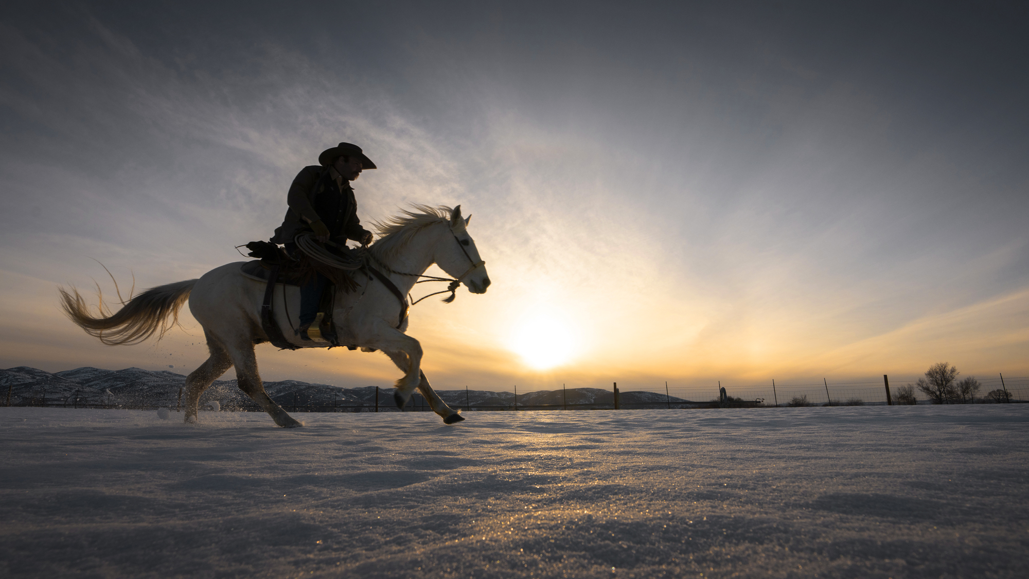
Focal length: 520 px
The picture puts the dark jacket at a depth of 375 cm.
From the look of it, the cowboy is 388 cm from the camera.
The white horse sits 370 cm from the camera.
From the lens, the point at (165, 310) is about 440 cm away.
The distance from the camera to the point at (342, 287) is 365 cm.
